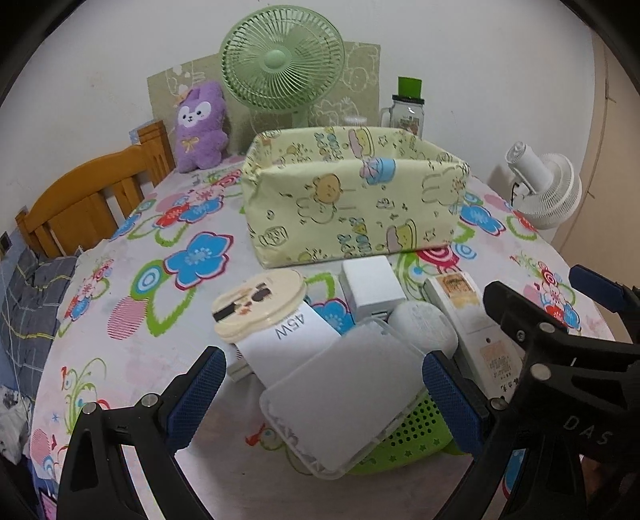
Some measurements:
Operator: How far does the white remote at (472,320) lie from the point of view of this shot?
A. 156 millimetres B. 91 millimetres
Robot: A
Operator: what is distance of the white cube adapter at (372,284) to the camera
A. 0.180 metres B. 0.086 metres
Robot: A
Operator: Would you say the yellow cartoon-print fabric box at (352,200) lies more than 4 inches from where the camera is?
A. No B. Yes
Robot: B
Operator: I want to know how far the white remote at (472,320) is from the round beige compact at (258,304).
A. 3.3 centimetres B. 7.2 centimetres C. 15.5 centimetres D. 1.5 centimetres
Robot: C
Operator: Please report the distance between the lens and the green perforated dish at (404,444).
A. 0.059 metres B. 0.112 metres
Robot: B
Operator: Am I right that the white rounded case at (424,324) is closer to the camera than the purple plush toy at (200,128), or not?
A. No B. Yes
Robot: B
